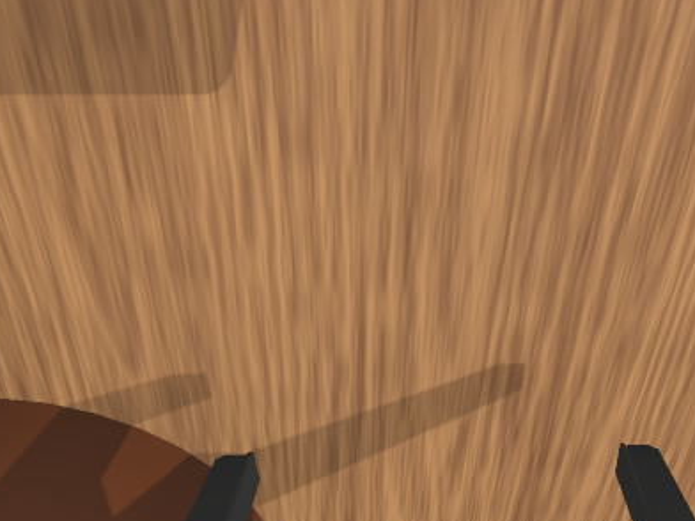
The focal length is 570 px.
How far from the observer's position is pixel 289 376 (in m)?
0.13

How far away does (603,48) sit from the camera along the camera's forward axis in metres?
0.09

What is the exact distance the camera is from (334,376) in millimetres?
130

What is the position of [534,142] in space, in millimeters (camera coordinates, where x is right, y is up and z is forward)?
(33, 21, 97)

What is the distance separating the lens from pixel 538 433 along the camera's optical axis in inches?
5.26

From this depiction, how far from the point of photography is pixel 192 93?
0.326ft

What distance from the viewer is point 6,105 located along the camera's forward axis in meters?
0.10

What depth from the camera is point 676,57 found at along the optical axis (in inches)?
3.40

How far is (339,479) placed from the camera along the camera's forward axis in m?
0.15

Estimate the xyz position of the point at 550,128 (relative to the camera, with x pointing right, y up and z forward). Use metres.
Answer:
(0.035, 0.023, 0.095)

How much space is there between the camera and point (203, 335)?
127 mm

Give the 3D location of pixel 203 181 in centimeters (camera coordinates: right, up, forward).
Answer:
(-2.5, 1.4, 10.8)
